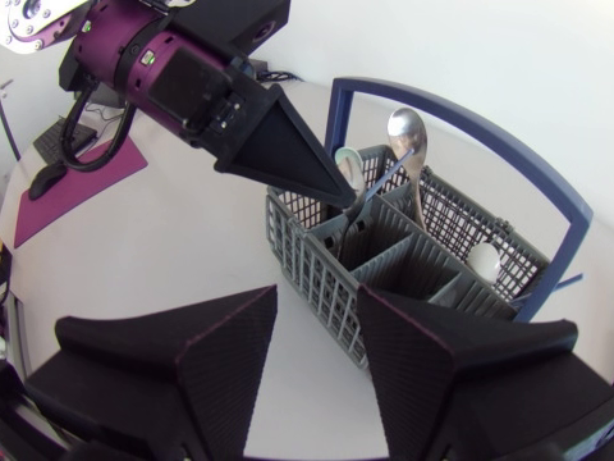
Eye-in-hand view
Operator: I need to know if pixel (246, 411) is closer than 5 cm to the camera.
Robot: no
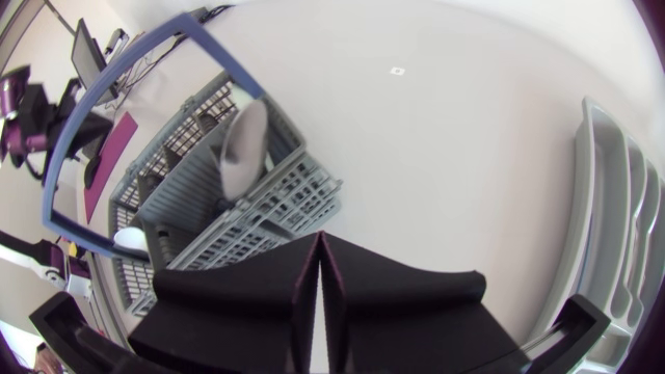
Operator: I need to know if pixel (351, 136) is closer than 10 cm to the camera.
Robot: no
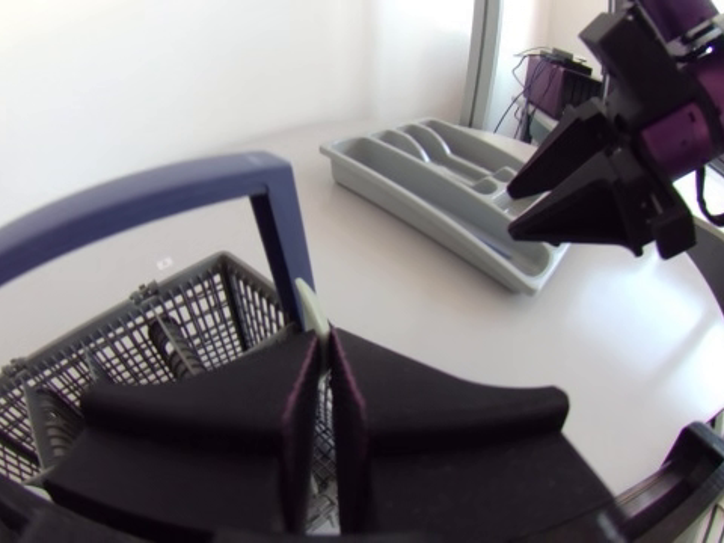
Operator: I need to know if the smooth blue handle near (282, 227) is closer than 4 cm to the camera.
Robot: no
